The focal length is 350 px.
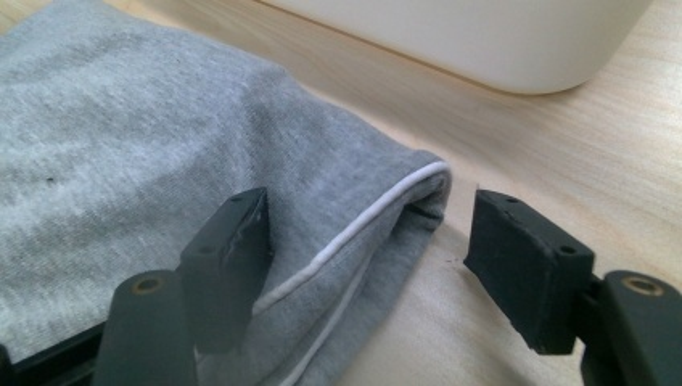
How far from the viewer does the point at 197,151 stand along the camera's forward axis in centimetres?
10.8

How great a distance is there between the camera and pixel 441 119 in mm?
142

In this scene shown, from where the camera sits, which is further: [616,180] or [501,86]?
[501,86]

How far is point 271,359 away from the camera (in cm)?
8.1

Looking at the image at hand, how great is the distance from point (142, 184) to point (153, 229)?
0.045 feet

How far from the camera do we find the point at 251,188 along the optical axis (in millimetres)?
100

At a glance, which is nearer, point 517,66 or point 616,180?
point 616,180

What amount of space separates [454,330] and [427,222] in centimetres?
3.3

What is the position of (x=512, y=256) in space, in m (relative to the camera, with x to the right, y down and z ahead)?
(0.037, 0.014, 0.075)

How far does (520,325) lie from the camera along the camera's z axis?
73 mm

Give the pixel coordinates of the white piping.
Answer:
[351, 230]

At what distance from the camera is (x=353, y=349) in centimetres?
8.9

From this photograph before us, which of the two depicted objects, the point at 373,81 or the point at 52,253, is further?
the point at 373,81

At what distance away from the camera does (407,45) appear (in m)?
0.166

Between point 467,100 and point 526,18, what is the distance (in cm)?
6.2

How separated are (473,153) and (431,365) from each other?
76 mm

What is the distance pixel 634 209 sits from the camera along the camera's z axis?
114 mm

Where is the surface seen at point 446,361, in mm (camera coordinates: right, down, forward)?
(30, 48, 98)

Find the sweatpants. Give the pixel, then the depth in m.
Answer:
[121,151], 0.108 m
